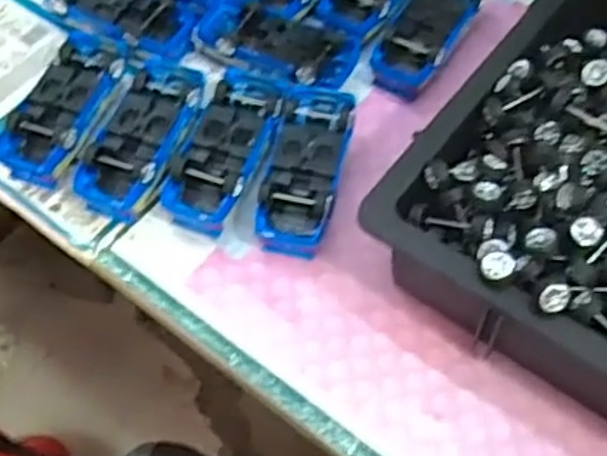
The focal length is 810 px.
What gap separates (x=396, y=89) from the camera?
0.660 metres

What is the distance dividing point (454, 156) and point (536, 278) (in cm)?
12.5

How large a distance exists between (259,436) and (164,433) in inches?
6.27

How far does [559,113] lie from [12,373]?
1.057m

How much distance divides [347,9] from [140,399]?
827mm

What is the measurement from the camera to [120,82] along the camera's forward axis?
0.649 metres

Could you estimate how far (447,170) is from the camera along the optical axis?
0.502 metres

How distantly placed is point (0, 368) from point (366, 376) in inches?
36.94

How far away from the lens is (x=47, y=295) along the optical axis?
1.420 m

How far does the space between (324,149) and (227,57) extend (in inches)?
5.46

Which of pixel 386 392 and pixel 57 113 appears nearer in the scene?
pixel 386 392

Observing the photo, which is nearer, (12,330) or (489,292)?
(489,292)

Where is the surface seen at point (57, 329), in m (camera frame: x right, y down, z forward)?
(-0.421, 0.174, 1.401)

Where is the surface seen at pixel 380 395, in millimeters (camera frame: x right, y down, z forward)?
(50, 109, 529)

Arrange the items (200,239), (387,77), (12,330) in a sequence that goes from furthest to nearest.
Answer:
(12,330) → (387,77) → (200,239)

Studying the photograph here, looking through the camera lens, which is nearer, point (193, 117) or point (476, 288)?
point (476, 288)

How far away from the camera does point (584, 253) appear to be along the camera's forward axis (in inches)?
18.08

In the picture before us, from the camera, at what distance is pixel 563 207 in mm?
468

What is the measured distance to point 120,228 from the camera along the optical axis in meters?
0.595

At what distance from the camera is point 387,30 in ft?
2.188

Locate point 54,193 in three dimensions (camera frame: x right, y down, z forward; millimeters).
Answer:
(-187, -26, 614)

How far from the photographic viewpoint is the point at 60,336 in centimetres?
139.6

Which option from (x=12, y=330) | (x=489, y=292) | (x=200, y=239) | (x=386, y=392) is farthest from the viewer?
(x=12, y=330)
